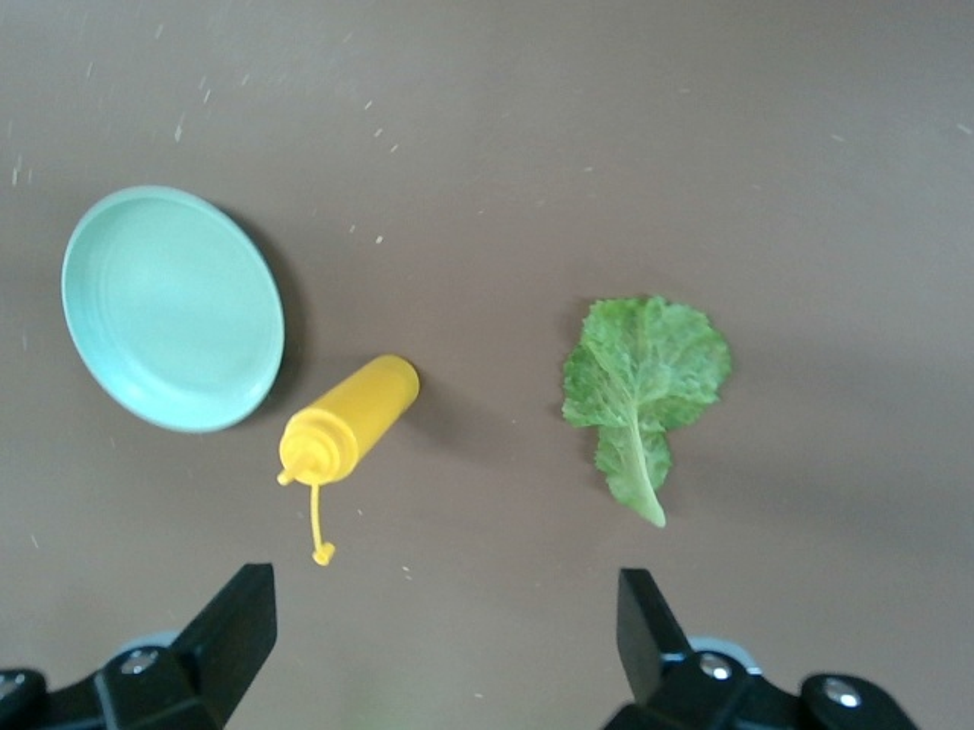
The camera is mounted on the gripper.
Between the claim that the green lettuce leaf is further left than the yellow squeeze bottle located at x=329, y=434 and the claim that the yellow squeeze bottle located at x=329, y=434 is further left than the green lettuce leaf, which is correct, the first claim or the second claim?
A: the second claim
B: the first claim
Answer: A: the second claim
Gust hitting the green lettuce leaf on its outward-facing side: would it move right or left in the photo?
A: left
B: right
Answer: A: left
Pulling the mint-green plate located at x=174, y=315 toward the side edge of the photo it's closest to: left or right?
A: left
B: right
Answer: A: left
